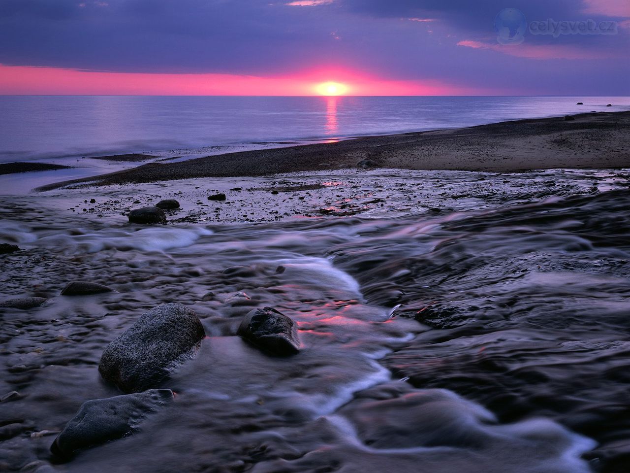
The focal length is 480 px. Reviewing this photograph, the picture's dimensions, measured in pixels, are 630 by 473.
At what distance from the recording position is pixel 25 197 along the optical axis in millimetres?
12953

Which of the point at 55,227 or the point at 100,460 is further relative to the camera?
the point at 55,227

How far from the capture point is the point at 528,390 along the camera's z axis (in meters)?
3.45

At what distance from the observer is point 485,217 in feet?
28.2

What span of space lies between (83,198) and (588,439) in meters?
13.4

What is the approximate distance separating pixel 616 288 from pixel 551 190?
6225mm

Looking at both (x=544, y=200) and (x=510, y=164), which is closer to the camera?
(x=544, y=200)

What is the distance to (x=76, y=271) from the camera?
22.6 feet

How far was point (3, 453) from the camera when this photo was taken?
306 centimetres

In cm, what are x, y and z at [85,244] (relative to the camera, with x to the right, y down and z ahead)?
(-394, 14, 822)

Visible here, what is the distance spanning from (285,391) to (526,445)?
1770mm

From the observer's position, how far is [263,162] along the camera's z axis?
21297 millimetres

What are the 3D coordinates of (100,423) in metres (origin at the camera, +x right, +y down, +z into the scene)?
(-1.45, 1.26, 3.22)

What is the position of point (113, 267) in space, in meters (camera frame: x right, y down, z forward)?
(-2.98, 0.46, 7.09)

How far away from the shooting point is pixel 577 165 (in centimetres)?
1502

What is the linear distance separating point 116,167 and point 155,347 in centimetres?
2055

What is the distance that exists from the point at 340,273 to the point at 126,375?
3565 millimetres

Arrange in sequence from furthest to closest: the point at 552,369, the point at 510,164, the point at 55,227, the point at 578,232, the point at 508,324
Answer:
the point at 510,164
the point at 55,227
the point at 578,232
the point at 508,324
the point at 552,369

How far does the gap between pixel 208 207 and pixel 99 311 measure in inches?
248

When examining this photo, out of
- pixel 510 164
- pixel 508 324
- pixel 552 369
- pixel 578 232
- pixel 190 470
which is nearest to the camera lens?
pixel 190 470

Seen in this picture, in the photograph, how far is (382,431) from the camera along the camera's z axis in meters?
3.29

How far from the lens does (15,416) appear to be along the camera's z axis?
3.46 meters

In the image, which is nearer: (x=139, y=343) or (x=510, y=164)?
(x=139, y=343)
